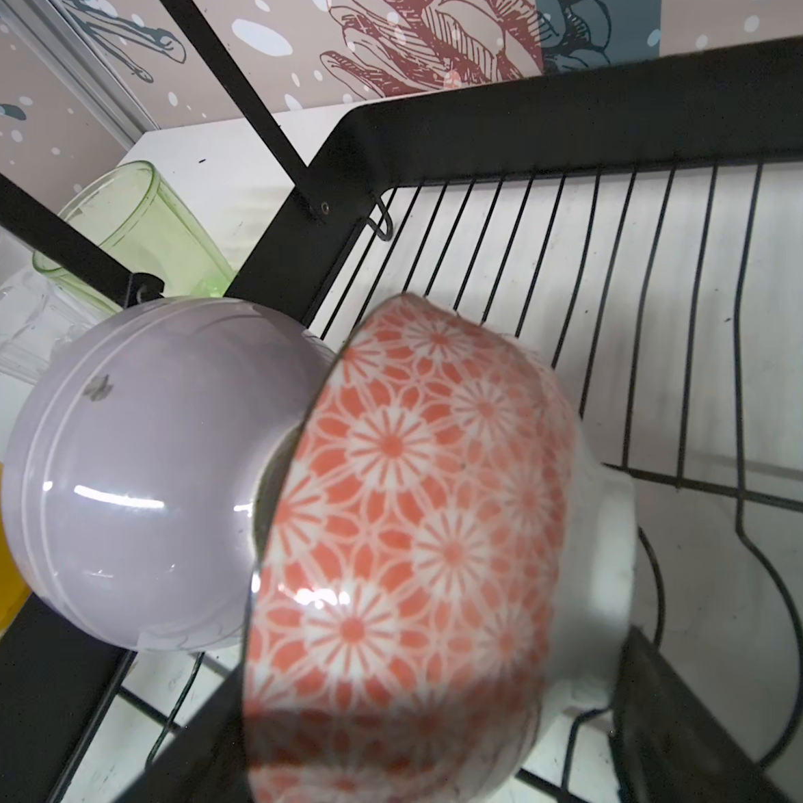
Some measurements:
If this photo were placed immediately to the right of another photo, would the lilac bowl @ column 153, row 480 be closer to the join than to this photo's outer edge? yes
To lose sight of the lilac bowl @ column 153, row 480 as quickly as possible by panning, which way should the camera go, left or right? right
